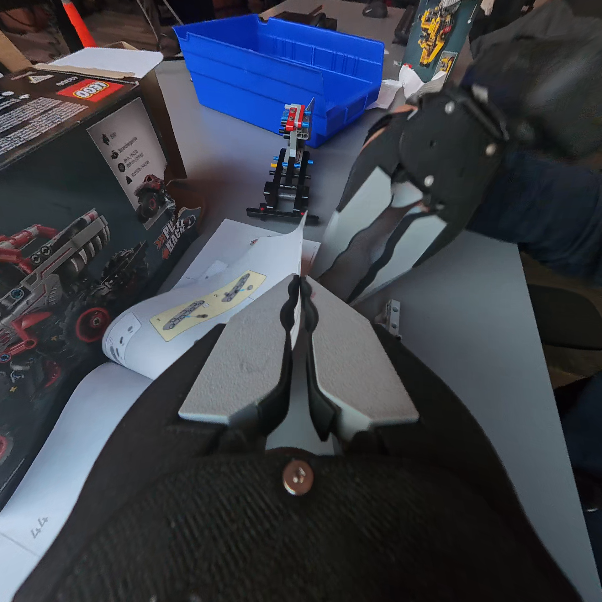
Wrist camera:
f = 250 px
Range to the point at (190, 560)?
about 4.0 cm
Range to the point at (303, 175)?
about 33.9 cm
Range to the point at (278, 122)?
about 41.9 cm
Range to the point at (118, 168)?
about 17.7 cm
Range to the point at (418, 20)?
about 56.2 cm
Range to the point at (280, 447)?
about 18.5 cm
